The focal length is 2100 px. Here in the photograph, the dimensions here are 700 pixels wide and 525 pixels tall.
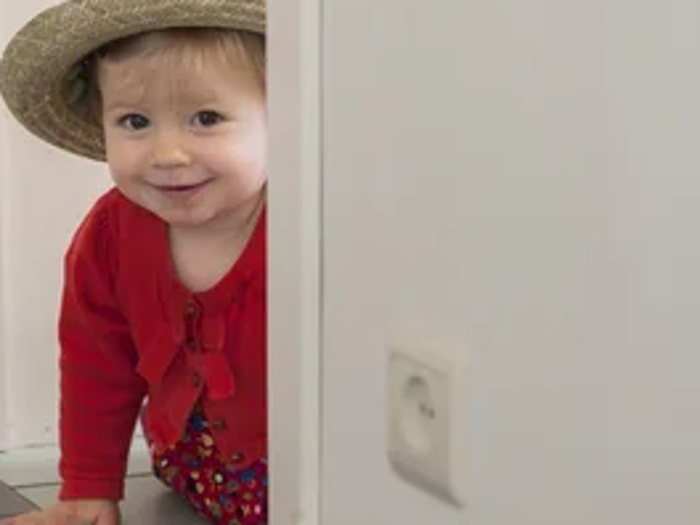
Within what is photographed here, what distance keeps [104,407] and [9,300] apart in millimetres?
309

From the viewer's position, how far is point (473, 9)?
1059 mm

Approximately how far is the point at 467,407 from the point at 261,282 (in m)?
0.65

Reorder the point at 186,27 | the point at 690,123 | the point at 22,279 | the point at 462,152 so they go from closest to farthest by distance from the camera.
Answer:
the point at 690,123 → the point at 462,152 → the point at 186,27 → the point at 22,279

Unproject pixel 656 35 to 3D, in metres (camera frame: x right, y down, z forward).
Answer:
(0.13, -0.10, 0.91)

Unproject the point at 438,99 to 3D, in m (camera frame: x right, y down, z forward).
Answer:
(0.05, -0.08, 1.10)

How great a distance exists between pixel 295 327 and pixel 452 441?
185 mm

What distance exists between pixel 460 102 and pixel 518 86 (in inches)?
2.3

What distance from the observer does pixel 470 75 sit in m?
1.07

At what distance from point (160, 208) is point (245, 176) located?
76 millimetres

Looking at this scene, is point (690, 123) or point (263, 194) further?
point (263, 194)

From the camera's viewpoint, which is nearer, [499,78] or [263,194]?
[499,78]

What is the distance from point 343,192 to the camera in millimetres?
1205

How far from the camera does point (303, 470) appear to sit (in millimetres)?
1262

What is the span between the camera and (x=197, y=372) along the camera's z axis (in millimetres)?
1759

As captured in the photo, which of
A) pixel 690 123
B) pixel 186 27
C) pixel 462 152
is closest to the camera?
pixel 690 123

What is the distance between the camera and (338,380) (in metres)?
1.23

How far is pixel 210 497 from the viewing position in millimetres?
1816

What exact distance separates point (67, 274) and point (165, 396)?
14cm

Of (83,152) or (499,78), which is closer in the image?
(499,78)

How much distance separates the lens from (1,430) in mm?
2080

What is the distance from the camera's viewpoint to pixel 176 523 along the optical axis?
5.98 ft

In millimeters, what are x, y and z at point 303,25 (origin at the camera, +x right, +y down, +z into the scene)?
(-27, -138, 1227)
